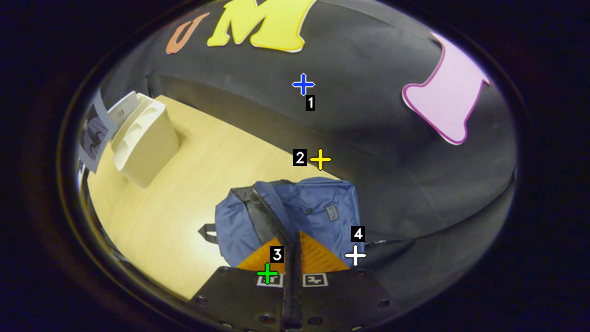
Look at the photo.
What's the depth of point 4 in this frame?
The depth is 332 mm.
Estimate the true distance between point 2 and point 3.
About 427 mm.
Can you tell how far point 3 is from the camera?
Maybe 72 mm.
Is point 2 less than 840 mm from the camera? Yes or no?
yes
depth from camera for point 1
Depth: 265 mm.
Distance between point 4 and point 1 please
Approximately 483 mm.
